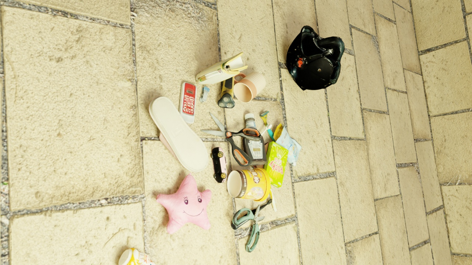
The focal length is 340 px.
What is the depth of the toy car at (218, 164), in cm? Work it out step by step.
Edges: (216, 147), (221, 182)
Real size parallel to the image plane ≈ 12.2 cm
Size in the image = √((221 - 216)² + (182 - 147)²) = 35 px
Distance from the camera = focal length × real size / size in the image = 340 × 12.2 / 35 = 118.5 cm
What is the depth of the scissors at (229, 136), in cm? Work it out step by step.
Edges: (210, 113), (257, 164)
Real size parallel to the image plane ≈ 24.2 cm
Size in the image = √((257 - 210)² + (164 - 113)²) = 69 px
Distance from the camera = focal length × real size / size in the image = 340 × 24.2 / 69 = 119.2 cm
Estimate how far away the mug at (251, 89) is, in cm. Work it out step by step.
Edges: (236, 97), (264, 76)
Real size parallel to the image plane ≈ 13.2 cm
Size in the image = √((264 - 236)² + (97 - 76)²) = 35 px
Distance from the camera = focal length × real size / size in the image = 340 × 13.2 / 35 = 128.2 cm
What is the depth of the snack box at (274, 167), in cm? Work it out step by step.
Edges: (279, 144), (272, 184)
Real size parallel to the image plane ≈ 15.3 cm
Size in the image = √((279 - 272)² + (184 - 144)²) = 41 px
Distance from the camera = focal length × real size / size in the image = 340 × 15.3 / 41 = 126.9 cm
